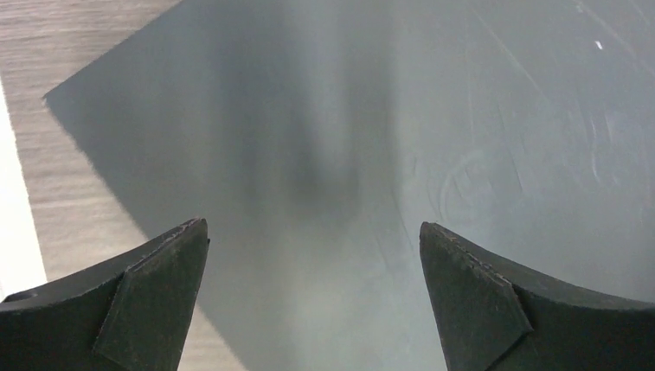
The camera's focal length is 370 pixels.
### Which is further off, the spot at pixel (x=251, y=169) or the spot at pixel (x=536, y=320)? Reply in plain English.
The spot at pixel (x=251, y=169), it's more distant.

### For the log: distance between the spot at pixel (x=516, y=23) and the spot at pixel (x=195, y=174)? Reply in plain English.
Around 6.7 inches.

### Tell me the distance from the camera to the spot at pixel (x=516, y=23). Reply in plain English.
7.0 inches.

